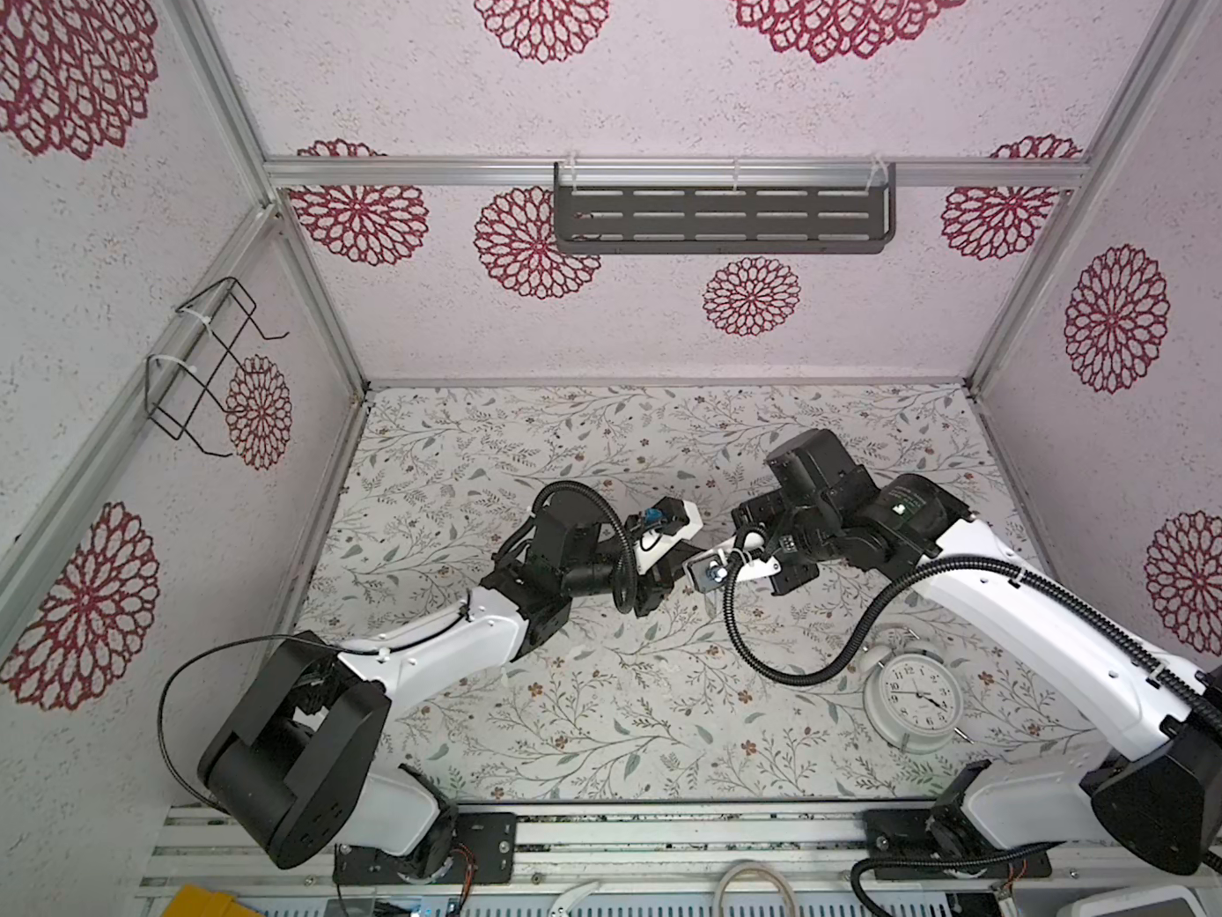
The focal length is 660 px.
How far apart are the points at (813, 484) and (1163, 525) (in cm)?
59.7
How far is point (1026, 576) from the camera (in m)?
0.478
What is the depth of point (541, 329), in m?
1.185
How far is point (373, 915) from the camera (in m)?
0.723
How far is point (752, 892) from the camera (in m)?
0.727
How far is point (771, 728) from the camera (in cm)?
84.9
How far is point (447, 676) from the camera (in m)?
0.549
